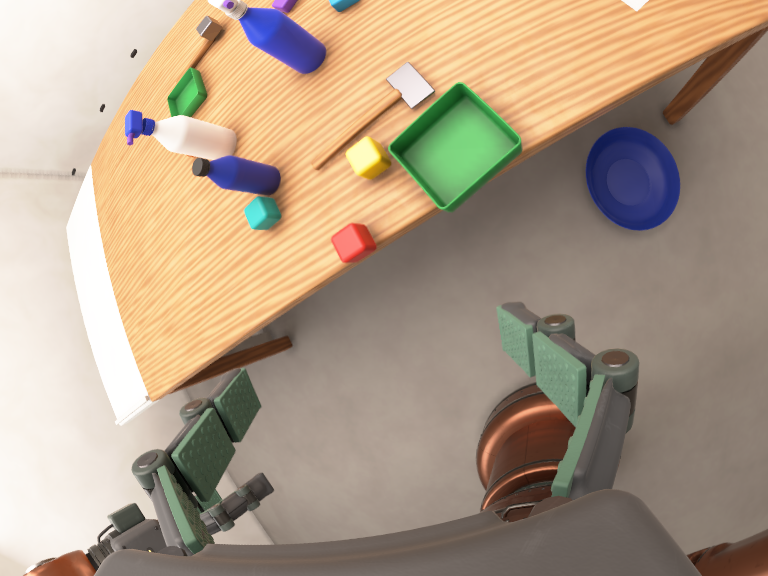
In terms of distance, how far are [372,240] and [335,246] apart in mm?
59

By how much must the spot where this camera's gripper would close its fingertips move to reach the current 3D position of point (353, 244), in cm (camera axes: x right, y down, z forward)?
(-4.0, -10.2, 35.5)

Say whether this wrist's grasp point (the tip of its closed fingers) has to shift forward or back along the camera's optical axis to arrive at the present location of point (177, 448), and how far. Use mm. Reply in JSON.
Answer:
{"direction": "back", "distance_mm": 65}

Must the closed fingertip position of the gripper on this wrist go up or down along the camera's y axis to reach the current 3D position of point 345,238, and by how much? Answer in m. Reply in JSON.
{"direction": "up", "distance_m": 0.112}

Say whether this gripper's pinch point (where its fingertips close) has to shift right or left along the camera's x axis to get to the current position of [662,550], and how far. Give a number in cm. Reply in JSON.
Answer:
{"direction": "right", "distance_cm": 3.7}

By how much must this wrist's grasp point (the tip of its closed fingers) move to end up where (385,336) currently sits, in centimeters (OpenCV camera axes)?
(1.1, 15.4, 120.8)

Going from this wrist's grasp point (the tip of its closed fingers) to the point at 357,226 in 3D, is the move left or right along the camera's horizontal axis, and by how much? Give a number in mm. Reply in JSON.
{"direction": "left", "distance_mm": 35}

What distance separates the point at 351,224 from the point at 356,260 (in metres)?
0.062

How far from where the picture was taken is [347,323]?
143.9 centimetres

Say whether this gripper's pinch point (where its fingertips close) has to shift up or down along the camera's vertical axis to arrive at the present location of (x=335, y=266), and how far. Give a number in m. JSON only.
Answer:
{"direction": "up", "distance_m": 0.074}

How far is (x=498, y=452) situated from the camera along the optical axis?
1.004 metres

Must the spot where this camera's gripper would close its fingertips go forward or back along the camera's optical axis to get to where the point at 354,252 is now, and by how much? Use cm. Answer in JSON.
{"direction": "forward", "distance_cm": 35.6}

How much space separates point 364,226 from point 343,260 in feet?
0.216

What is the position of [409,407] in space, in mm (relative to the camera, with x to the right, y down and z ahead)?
(104, 485, 1363)

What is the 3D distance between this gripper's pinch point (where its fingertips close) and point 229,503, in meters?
0.256

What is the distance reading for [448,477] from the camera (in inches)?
52.03

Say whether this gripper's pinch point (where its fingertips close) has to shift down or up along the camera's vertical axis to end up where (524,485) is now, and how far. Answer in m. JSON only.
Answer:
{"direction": "down", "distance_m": 0.460}

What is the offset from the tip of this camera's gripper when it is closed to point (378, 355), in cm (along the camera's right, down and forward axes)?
(-1.7, 23.5, 122.9)

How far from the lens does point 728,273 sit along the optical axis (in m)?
0.807

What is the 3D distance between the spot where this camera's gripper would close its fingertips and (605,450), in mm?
116
